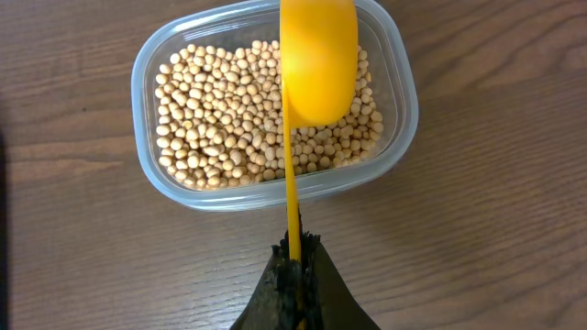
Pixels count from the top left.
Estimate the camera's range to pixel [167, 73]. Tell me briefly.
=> That's 0.184 m.
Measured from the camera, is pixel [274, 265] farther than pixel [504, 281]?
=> Nope.
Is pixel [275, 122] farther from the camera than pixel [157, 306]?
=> Nope.
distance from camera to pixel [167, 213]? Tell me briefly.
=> 0.233 m or so.
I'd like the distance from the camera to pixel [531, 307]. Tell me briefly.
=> The depth is 0.211 m.
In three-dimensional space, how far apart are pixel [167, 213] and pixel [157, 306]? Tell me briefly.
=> Just about 0.070 m.
